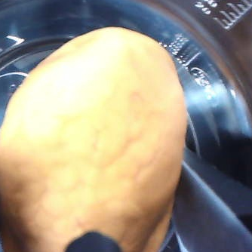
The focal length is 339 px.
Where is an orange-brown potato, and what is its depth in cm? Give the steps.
Pixel: (93, 140)
Endpoints: (89, 32), (89, 231)
Apparent size = 231 - 32 = 199 px
True size: about 6.7 cm
Depth = focal length * true size / apparent size = 339 * 6.7 / 199 = 11.4 cm
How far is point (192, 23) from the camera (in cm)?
15.4
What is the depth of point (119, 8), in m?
0.165
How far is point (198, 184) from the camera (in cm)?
10.9
